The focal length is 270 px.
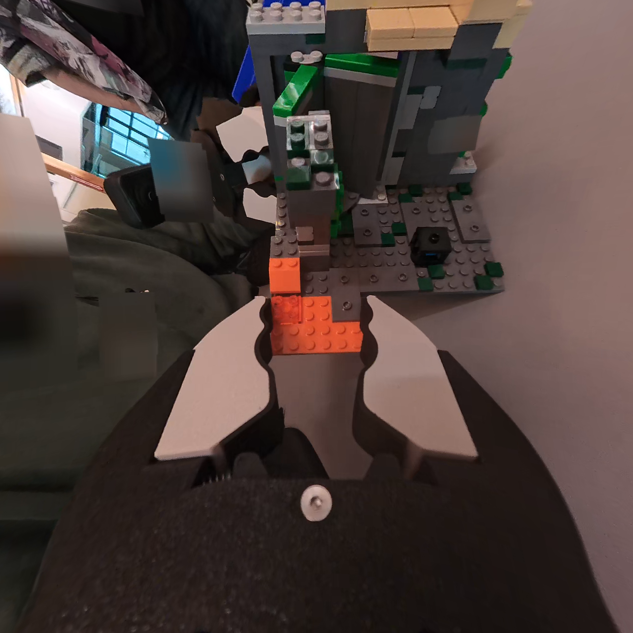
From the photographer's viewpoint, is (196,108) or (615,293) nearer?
(615,293)

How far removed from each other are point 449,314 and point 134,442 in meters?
0.170

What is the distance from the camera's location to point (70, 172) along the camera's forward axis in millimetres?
3442

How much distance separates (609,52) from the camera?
0.446 ft

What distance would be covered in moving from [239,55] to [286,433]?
94.3 cm

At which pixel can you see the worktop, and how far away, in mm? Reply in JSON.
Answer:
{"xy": [565, 171], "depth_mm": 139}

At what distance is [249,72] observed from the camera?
49.6 cm

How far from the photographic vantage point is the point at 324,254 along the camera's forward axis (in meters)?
0.133

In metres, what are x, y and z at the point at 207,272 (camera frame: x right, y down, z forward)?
(-0.212, -0.087, 0.520)

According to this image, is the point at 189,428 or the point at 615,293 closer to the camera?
the point at 189,428

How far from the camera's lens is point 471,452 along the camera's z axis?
62mm

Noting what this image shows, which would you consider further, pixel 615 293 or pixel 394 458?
pixel 615 293

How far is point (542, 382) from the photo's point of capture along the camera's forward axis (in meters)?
0.126

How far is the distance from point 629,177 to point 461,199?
6.8cm

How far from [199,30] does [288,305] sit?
912mm

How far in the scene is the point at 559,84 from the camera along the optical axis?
151 millimetres

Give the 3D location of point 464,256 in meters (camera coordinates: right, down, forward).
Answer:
(0.085, -0.035, 0.152)

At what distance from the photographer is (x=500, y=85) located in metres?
0.180
